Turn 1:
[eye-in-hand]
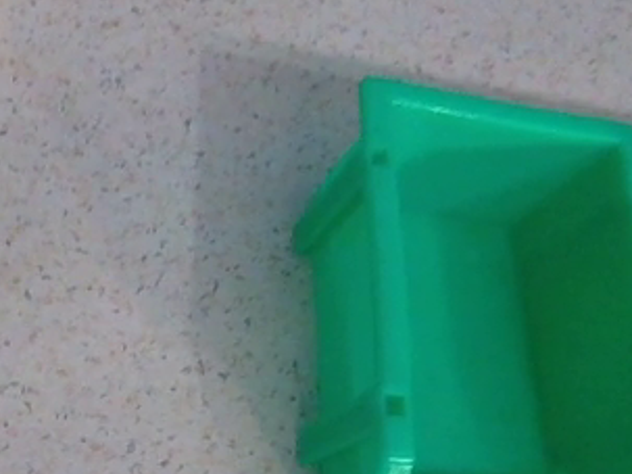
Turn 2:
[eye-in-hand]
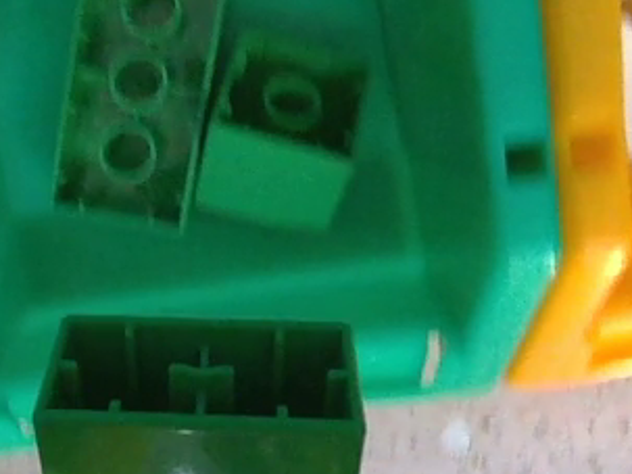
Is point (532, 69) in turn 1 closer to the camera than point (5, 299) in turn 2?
no
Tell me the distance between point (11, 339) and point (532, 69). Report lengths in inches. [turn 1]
12.3
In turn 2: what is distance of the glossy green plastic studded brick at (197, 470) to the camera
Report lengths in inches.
3.1
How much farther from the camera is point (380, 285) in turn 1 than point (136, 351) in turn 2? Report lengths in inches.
7.2
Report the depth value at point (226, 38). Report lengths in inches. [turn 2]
7.6
